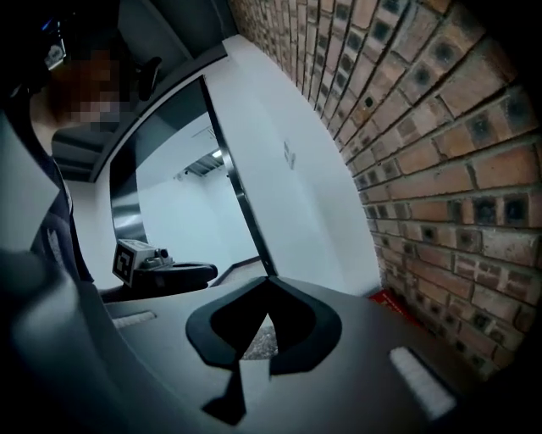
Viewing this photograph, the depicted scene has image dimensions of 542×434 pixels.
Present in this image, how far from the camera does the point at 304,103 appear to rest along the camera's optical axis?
50.7 cm

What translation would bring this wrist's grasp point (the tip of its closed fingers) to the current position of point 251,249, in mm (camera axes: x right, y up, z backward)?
(-555, -1051, -3659)

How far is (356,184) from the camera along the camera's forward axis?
46.5 cm

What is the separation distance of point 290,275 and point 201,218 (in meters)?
3.29

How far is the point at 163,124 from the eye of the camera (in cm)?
109.2

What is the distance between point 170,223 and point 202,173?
231.5 cm

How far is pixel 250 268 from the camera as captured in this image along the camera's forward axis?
3357mm

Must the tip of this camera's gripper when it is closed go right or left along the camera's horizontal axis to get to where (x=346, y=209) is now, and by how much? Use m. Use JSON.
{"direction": "right", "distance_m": 0.336}

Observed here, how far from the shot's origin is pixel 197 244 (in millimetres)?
2800

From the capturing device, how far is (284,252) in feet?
2.29

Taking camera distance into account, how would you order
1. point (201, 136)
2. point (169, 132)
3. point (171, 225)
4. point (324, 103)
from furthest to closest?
point (171, 225)
point (201, 136)
point (169, 132)
point (324, 103)

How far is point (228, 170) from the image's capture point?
0.74 m

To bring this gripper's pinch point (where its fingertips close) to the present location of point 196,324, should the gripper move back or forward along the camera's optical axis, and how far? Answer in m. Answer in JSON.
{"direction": "back", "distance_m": 0.066}

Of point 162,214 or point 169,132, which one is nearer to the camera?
point 169,132

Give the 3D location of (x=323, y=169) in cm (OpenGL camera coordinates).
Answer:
(23.4, 18.6, -51.7)

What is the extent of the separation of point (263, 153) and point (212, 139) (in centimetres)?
181.5

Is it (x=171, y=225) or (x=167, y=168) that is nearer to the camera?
(x=167, y=168)

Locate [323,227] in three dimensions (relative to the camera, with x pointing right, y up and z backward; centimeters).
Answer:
(24.0, -6.6, -55.1)

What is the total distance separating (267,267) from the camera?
711 millimetres

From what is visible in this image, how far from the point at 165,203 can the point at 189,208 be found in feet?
2.34

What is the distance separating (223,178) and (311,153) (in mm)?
3883

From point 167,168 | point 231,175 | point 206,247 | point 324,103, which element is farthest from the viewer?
point 206,247

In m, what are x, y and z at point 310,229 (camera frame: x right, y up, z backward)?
(0.217, -0.087, -0.667)

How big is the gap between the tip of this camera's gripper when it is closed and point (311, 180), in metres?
0.51

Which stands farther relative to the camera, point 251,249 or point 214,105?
point 251,249

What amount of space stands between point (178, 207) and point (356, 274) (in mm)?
3290

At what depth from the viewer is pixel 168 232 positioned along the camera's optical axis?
2.11 m
